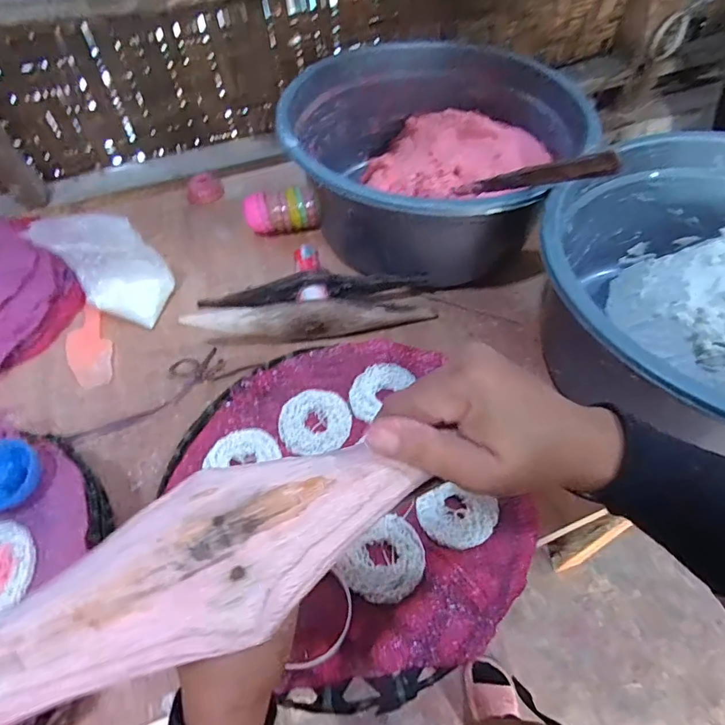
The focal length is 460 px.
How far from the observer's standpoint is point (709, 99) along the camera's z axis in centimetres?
119.0

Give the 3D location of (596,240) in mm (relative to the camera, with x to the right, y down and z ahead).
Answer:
(317, -165, 626)

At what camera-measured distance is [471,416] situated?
21.0 centimetres

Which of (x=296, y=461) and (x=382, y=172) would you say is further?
(x=382, y=172)

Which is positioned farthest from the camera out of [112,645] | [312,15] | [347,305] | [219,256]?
[312,15]

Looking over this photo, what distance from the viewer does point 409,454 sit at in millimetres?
205

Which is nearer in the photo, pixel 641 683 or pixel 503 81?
pixel 503 81

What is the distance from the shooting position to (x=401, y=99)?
776 millimetres

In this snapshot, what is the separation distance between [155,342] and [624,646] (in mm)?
1340

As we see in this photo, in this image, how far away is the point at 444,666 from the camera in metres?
0.386

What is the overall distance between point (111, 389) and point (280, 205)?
1.170 feet

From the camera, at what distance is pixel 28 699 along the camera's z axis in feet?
0.496

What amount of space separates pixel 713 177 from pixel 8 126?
111.8 cm

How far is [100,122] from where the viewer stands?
0.877m

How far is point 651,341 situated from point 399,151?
46.7 cm

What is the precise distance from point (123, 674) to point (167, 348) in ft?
1.597

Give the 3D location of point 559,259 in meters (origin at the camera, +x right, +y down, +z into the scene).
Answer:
(0.186, -0.097, 0.438)

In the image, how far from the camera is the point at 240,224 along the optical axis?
745 mm

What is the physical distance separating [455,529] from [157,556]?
0.328 m

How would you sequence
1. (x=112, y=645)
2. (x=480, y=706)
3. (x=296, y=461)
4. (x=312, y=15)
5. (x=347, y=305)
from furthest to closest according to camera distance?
1. (x=480, y=706)
2. (x=312, y=15)
3. (x=347, y=305)
4. (x=296, y=461)
5. (x=112, y=645)

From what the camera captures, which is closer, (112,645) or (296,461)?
(112,645)

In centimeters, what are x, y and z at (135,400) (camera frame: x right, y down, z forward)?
(-27.3, 4.6, 55.5)

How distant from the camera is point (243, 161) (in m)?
0.918
